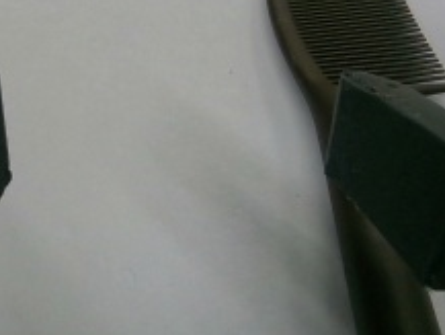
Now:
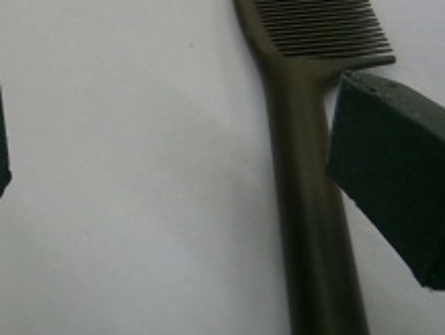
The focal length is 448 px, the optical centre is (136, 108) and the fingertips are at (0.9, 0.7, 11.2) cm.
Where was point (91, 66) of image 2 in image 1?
[124, 93]
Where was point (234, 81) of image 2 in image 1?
[279, 108]
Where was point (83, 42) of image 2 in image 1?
[114, 67]
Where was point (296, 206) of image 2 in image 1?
[358, 236]
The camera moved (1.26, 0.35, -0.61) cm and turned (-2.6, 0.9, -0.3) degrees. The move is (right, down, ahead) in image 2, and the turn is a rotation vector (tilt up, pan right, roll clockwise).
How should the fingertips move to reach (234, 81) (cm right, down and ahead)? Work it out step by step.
In image 1: (279, 108)
Lens distortion: small
With the camera's turn undone = (279, 108) rotated by (2.6, -0.9, 0.3) degrees = (271, 88)
Disparity in x = 271 - 234 = 37 px
Pixels from centre = 271 - 136 = 135 px
Depth = (focal length · move right - pixels from centre · move ahead) / disparity = (448 · 1.26 - 135 · (-0.61)) / 37 = (564.48 - (-82.35)) / 37 = 646.83 / 37 = 17.5 cm
Right of the camera = (x - centre x) · depth / focal length = (234 - 136) · 17.5 / 448 = 3.8 cm
Down from the camera = (y - centre y) · depth / focal length = (81 - 108) · 17.5 / 448 = -1.1 cm
From the fingertips = (right, down, depth) - fingertips = (3.8, -1.1, 17.5) - (0.9, 0.7, 11.2) = (2.9, -1.8, 6.3) cm
If I closed now, would that point be between the fingertips? no
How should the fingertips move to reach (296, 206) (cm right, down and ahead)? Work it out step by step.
In image 1: (358, 236)
Lens distortion: small
With the camera's turn undone = (358, 236) rotated by (2.6, -0.9, 0.3) degrees = (346, 215)
Disparity in x = 346 - 296 = 50 px
Pixels from centre = 346 - 136 = 210 px
Depth = (focal length · move right - pixels from centre · move ahead) / disparity = (448 · 1.26 - 210 · (-0.61)) / 50 = (564.48 - (-128.1)) / 50 = 692.58 / 50 = 13.9 cm
Right of the camera = (x - centre x) · depth / focal length = (296 - 136) · 13.9 / 448 = 5.0 cm
Down from the camera = (y - centre y) · depth / focal length = (206 - 108) · 13.9 / 448 = 3.0 cm
From the fingertips = (right, down, depth) - fingertips = (5.0, 3.0, 13.9) - (0.9, 0.7, 11.2) = (4.1, 2.3, 2.7) cm
If I closed now, would that point be between the fingertips? no
